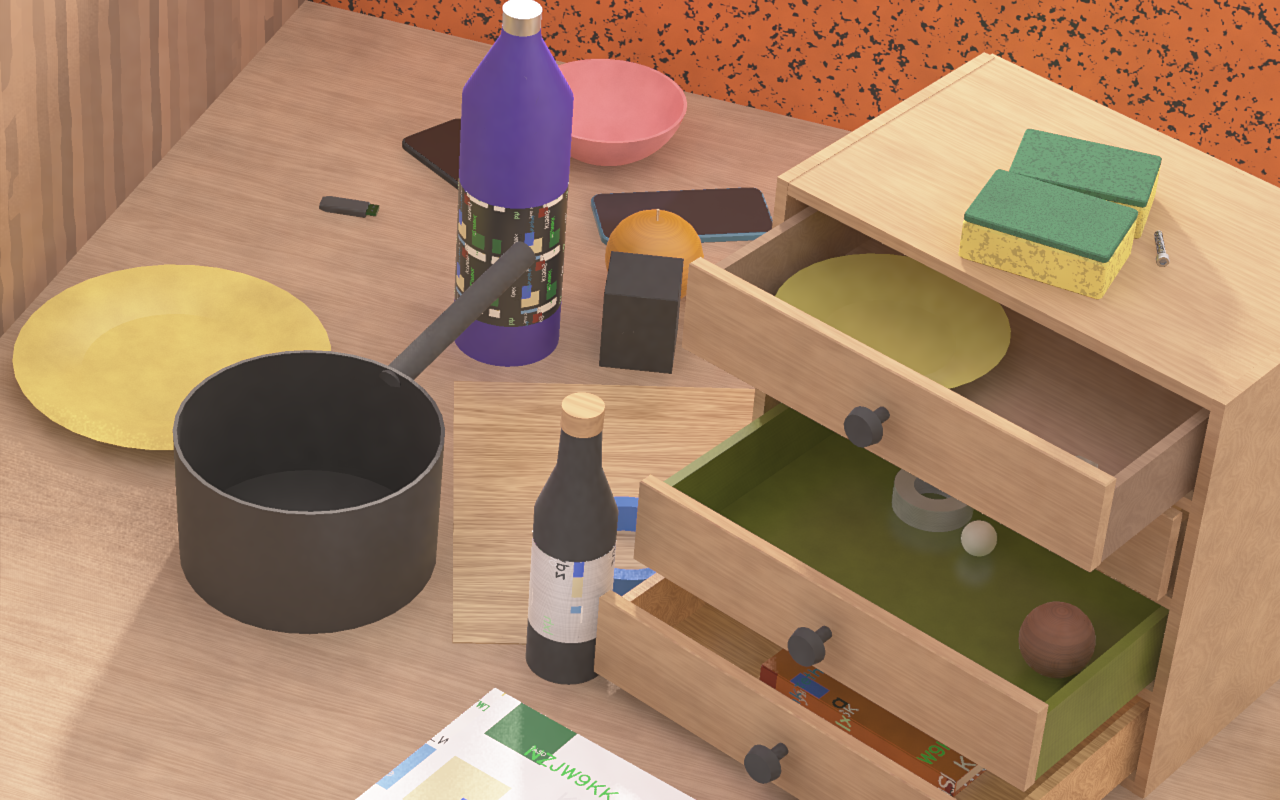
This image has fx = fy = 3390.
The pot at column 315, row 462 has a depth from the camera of 2.6 m.
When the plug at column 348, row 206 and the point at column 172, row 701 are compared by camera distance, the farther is the plug at column 348, row 206.
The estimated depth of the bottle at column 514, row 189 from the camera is 2.7 m.
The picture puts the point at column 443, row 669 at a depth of 2.5 m.
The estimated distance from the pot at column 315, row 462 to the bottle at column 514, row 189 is 0.3 m.
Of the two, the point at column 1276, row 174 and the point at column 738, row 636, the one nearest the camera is the point at column 738, row 636.
